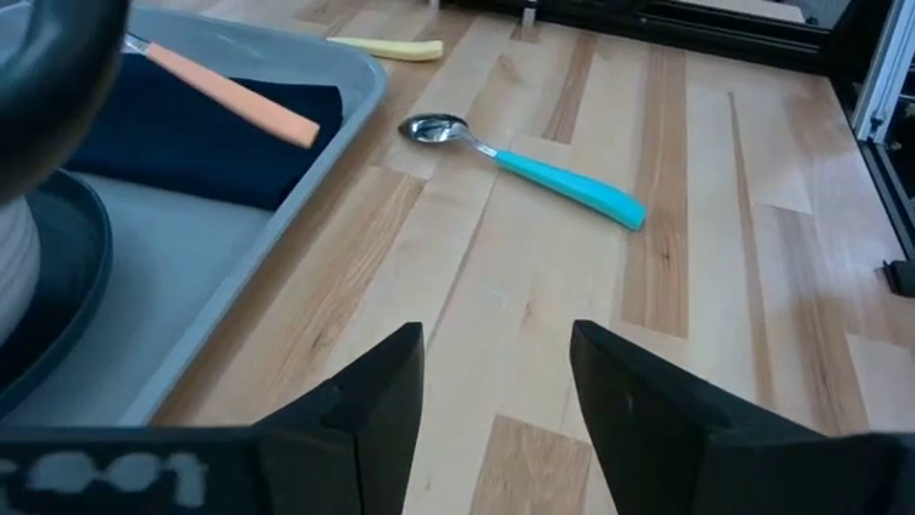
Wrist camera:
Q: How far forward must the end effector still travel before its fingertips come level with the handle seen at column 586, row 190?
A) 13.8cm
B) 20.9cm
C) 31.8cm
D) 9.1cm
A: B
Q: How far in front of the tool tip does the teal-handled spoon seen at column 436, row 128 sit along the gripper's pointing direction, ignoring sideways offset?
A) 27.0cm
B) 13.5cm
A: A
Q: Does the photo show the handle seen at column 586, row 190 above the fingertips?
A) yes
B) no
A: A
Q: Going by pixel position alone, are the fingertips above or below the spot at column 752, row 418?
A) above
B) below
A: A
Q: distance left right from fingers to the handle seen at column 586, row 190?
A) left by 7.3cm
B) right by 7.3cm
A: B
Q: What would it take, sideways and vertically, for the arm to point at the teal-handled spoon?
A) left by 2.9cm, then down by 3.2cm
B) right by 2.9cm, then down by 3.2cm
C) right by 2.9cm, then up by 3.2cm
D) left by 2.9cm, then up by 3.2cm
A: D
